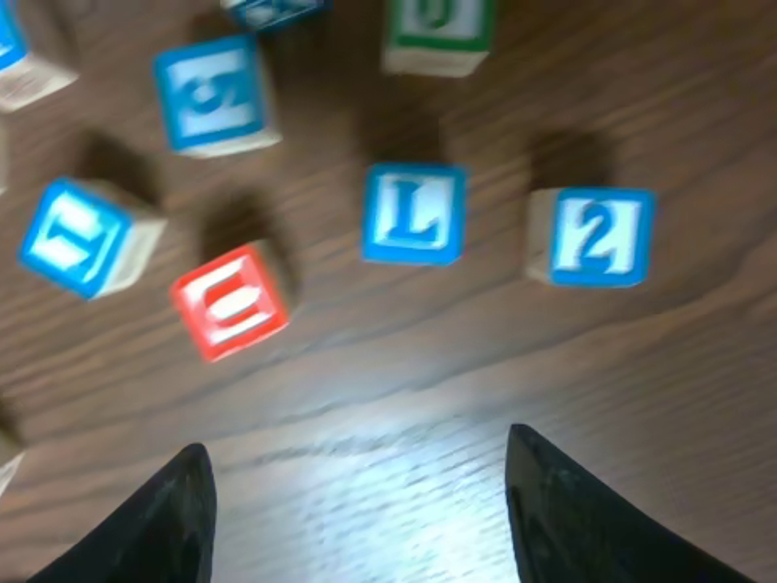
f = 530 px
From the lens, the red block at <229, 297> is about 17.2 centimeters away.
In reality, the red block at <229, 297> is 3.5 centimeters wide.
